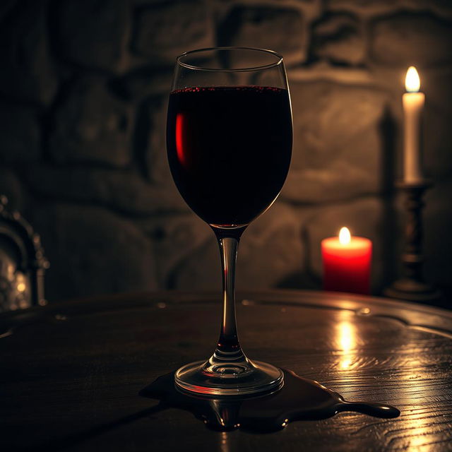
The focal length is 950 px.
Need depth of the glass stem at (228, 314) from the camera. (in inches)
That's 23.0 inches.
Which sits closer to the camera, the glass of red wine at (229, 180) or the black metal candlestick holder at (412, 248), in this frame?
The glass of red wine, I think.
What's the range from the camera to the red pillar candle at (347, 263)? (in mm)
It's 965 millimeters away.
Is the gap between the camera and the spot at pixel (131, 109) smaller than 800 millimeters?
No.
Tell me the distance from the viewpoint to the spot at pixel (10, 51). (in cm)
It's roughly 105.6 centimeters from the lens.
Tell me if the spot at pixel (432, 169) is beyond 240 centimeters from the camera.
No.
